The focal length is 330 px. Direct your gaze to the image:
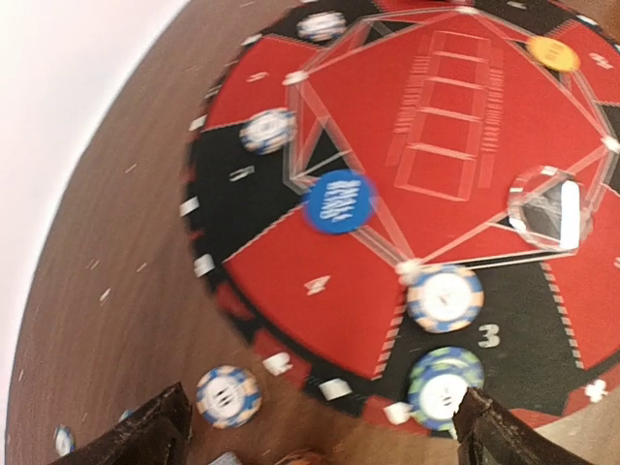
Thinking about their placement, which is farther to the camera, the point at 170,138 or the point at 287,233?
the point at 170,138

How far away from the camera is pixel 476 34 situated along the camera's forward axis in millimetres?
249

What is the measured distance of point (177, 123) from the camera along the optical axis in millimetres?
311

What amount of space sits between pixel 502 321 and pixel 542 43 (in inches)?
10.67

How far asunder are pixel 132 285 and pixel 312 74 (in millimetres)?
254

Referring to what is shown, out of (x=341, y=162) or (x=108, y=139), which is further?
(x=108, y=139)

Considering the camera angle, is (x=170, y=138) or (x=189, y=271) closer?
(x=189, y=271)

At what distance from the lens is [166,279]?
25.0 cm

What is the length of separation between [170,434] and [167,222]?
0.223 meters

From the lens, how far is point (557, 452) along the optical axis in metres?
0.049

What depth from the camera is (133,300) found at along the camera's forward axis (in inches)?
9.98

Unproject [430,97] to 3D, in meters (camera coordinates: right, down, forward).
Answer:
(0.091, -0.118, 0.238)

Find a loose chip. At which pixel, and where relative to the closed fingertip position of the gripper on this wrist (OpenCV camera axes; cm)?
(228,395), offset (-5.9, 4.6, 9.6)

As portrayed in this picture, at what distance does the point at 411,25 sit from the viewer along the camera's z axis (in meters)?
0.272

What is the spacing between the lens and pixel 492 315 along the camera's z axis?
17.7cm

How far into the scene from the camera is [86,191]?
0.326 m

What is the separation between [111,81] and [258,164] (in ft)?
1.142

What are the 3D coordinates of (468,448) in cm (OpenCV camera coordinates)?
(4.6, 6.3, 8.0)
